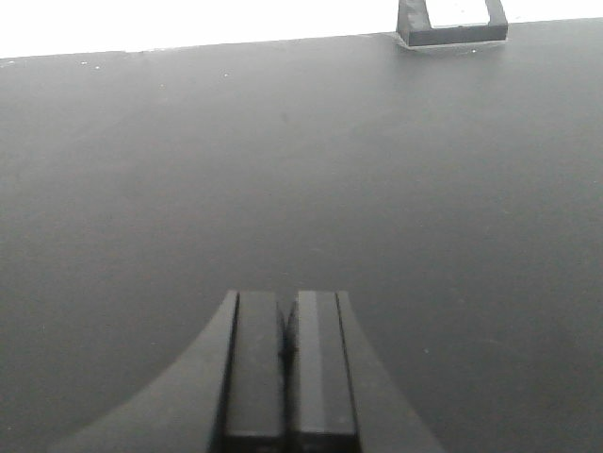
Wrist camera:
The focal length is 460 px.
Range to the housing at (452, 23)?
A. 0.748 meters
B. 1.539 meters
A.
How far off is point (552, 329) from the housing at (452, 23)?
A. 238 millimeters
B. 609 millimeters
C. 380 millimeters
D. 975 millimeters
B.
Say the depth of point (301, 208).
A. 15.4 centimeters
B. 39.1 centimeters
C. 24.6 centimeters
B.
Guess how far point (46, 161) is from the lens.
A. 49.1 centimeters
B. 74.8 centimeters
A.
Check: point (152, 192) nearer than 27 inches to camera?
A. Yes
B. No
A.
